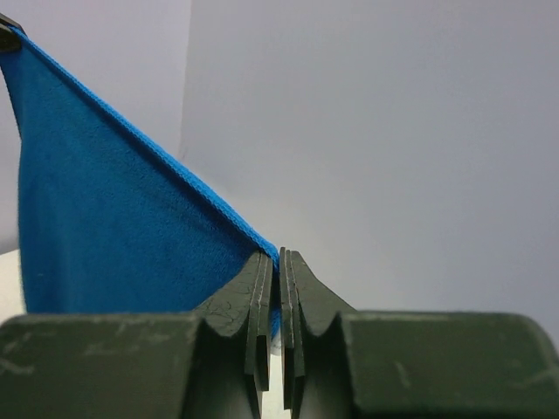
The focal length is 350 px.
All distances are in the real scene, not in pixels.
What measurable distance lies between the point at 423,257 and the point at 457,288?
3.38 inches

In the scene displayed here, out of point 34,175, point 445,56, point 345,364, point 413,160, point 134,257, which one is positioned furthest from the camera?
point 413,160

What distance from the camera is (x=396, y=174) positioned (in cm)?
68.0

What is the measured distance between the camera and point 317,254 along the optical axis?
887 mm

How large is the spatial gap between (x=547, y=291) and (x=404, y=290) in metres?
0.256

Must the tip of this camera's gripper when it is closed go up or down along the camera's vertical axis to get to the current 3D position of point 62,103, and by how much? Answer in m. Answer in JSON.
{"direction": "up", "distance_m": 0.085}

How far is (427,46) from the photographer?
0.585m

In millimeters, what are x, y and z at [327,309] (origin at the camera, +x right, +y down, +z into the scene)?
(12, 24, 80)

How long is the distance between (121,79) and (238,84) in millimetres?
293

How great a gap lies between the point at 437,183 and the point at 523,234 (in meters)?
0.162

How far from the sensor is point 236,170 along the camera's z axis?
3.223 feet

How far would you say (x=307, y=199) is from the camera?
848 millimetres

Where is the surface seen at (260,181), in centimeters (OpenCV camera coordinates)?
(-4.6, -7.4, 93.2)

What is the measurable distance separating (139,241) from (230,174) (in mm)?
848

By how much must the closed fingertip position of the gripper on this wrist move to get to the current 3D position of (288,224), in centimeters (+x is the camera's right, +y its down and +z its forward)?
(3.2, 2.5, 77.0)

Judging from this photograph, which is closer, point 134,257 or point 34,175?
point 134,257

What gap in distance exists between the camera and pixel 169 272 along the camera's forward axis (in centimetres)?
16.0

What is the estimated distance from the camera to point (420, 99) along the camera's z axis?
0.612 meters

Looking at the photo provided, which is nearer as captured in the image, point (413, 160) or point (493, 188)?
point (493, 188)

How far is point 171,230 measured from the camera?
0.159m

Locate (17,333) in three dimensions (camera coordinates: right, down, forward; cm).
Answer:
(-2.5, 1.2, 3.2)

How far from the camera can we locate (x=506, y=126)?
0.546m

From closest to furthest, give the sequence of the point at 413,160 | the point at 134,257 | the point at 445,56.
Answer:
the point at 134,257 < the point at 445,56 < the point at 413,160

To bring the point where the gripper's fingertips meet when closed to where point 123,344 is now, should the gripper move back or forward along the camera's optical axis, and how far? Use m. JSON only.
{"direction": "back", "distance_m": 0.118}

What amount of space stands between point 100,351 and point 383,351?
26mm

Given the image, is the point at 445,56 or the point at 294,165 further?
the point at 294,165

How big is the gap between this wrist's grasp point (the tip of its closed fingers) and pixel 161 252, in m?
0.054
